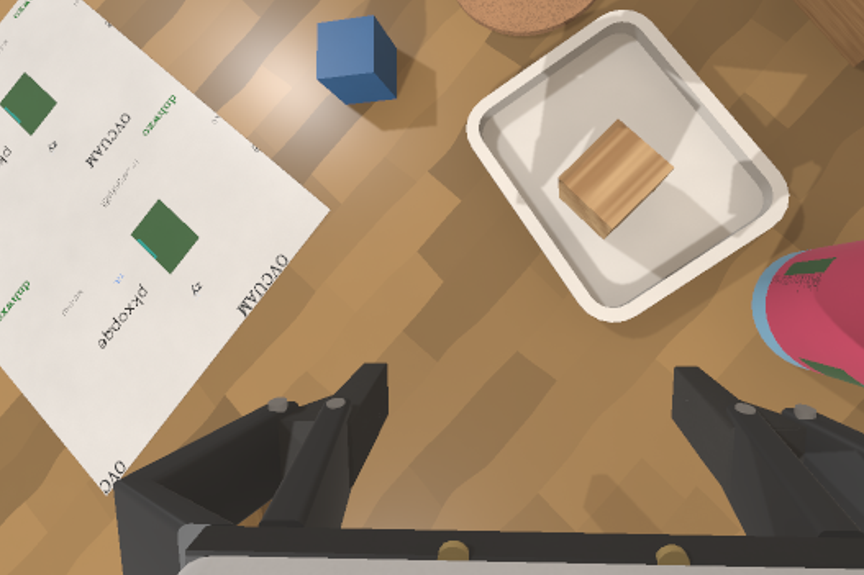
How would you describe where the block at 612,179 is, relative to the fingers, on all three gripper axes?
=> 3.8 centimetres right, 6.9 centimetres up, 5.3 centimetres forward
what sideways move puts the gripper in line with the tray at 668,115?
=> 7.7 centimetres right
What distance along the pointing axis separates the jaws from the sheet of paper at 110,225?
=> 13.5 centimetres
